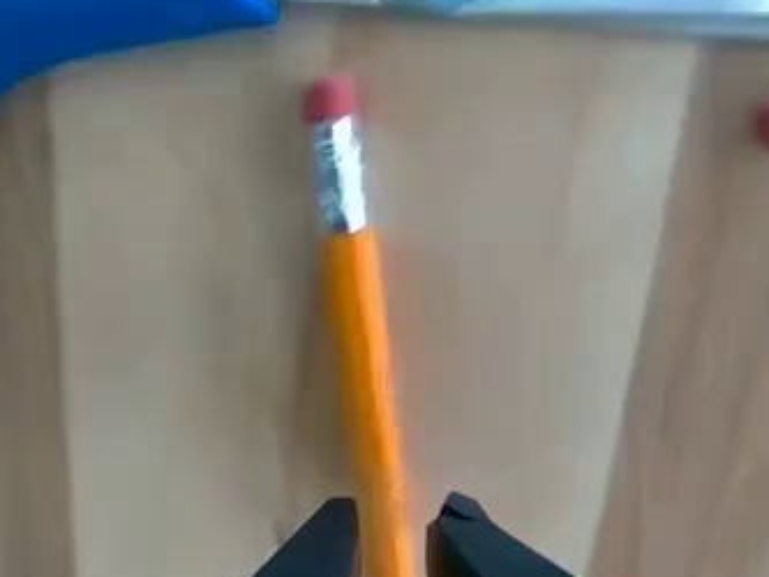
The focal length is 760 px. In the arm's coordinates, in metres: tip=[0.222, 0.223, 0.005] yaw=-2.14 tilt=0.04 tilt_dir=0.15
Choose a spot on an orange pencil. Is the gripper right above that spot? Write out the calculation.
Orange pencil: pixel (352, 268)
Going straight down, the gripper lands at: (399, 499)
Gap right in the picture ≈ -0.008 m
Gap up in the picture ≈ 0.036 m
Picture right, in the arm's axes = (cos(yaw), sin(yaw)) = (cos(-2.14), sin(-2.14)) = (-0.539, -0.842)
Picture up, in the arm's axes = (-sin(yaw), cos(yaw)) = (0.842, -0.539)
Move = gap right * picture right + gap up * picture up = -0.008 * (-0.539, -0.842) + 0.036 * (0.842, -0.539) = (0.035, -0.013) m
Target = tip + move = (0.222, 0.223) + (0.035, -0.013) = (0.257, 0.210) m
Length of the move = sqrt(0.035^2 + (-0.013)^2) = 0.037 m
Lined up (within 0.02 m)? 0.037 >= 0.02, so no
